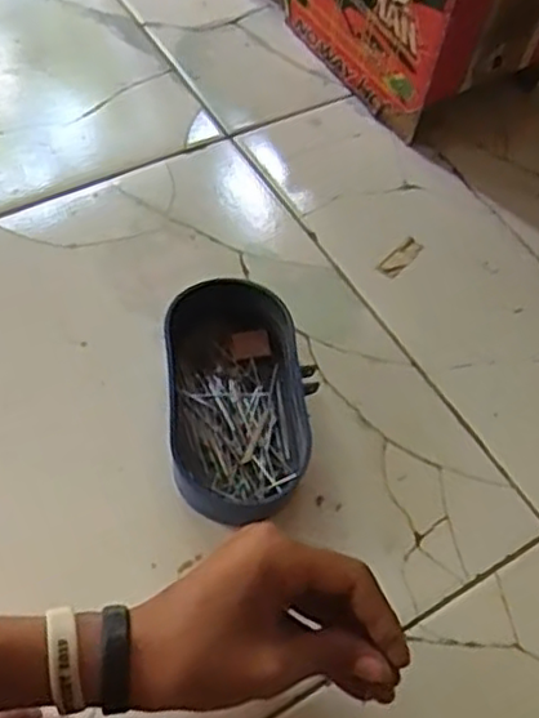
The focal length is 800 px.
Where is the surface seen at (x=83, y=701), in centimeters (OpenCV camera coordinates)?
(-8.4, 15.5, 37.0)

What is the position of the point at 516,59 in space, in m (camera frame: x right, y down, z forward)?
(0.209, -0.253, 0.667)

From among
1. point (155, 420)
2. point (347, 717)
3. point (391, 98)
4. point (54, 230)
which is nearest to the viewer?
point (347, 717)

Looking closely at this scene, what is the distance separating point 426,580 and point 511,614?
0.168 feet

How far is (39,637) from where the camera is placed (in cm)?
35.8

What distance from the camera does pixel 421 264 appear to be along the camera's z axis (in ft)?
2.00

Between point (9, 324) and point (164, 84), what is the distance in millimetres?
277

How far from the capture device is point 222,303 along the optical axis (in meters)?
0.53

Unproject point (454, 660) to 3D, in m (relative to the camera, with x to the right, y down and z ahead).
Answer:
(0.103, 0.168, 0.456)

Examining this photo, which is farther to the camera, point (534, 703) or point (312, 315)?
point (312, 315)

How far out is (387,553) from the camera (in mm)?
486

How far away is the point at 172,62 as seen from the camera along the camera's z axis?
0.71 m

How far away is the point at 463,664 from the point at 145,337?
28.3cm

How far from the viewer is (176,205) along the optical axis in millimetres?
619

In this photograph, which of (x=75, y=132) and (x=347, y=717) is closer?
(x=347, y=717)

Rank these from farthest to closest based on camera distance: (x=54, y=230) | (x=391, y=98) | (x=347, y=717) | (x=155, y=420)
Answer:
(x=391, y=98) > (x=54, y=230) > (x=155, y=420) > (x=347, y=717)

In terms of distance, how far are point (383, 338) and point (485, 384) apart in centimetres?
7.7

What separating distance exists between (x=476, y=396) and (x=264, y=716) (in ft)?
0.81

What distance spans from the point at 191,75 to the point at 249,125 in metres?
0.08

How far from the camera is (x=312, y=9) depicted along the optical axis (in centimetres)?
71.7

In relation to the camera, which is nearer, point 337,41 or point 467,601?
point 467,601

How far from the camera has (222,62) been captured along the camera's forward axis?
722mm

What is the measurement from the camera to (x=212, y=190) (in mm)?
626
